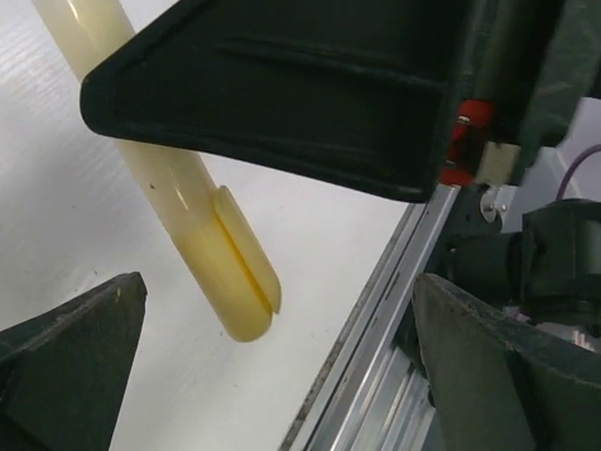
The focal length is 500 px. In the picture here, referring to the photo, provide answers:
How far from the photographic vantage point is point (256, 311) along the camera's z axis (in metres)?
0.138

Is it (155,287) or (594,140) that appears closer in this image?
(155,287)

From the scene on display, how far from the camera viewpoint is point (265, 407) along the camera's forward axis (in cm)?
29.8

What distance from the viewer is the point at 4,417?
79 millimetres

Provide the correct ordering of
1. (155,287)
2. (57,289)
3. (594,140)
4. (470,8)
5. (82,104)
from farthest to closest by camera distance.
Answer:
(594,140) > (155,287) > (57,289) > (82,104) > (470,8)

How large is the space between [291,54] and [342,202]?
267 mm

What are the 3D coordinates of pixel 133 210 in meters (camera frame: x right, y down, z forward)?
(-0.087, -0.008, 0.256)

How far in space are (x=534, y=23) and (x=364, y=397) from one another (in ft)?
1.003

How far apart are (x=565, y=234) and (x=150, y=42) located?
1.070 feet

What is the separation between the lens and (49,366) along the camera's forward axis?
0.094 meters

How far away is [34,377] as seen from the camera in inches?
3.47

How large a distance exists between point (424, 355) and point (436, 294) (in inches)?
0.92

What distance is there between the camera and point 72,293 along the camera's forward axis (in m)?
0.231

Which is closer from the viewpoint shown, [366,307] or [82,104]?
[82,104]

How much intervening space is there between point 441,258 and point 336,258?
120 mm

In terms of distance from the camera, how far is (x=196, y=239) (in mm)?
129

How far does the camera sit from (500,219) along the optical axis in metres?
0.514

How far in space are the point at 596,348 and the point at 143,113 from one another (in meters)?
0.725

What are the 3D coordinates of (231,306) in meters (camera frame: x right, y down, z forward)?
(-0.019, 0.022, 0.136)

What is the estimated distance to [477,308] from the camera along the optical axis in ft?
0.362

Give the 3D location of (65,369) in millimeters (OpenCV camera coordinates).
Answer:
(-48, 29, 100)

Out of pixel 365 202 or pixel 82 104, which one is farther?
pixel 365 202

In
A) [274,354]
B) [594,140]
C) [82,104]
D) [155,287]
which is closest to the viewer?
[82,104]
